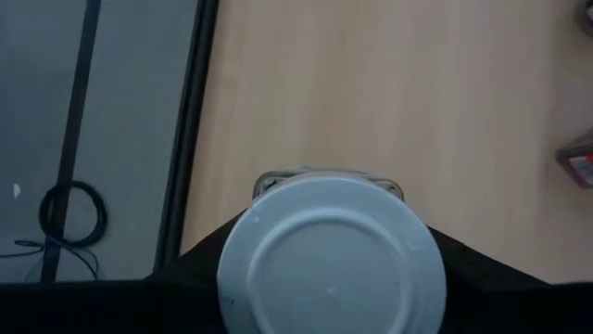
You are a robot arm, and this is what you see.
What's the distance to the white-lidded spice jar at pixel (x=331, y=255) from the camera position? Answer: 6.2 centimeters
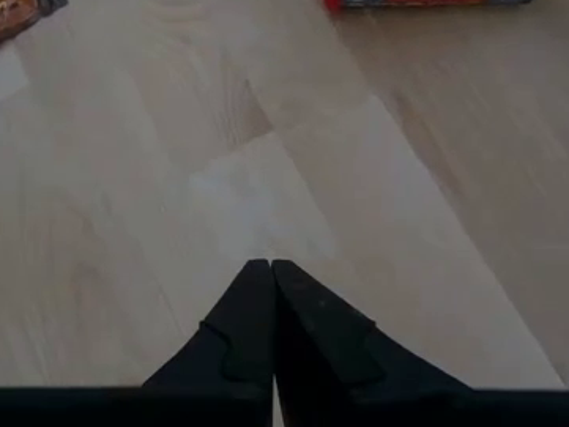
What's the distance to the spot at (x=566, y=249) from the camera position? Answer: 19.9 centimeters
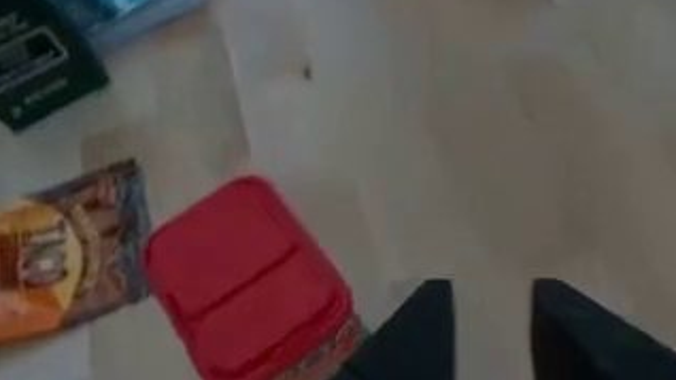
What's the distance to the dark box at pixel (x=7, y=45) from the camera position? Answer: 36.1 centimeters
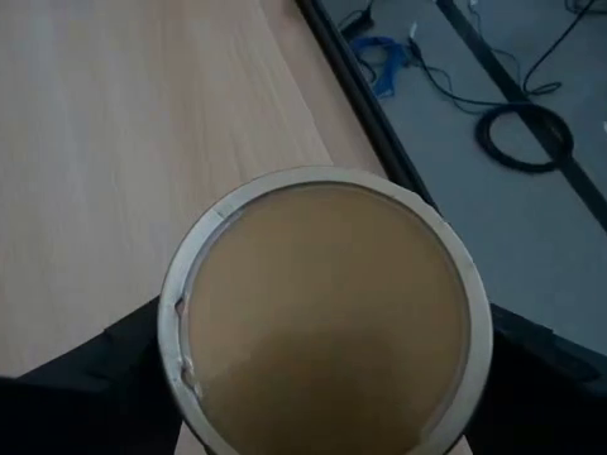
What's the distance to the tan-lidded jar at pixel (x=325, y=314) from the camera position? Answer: 8.2 centimeters
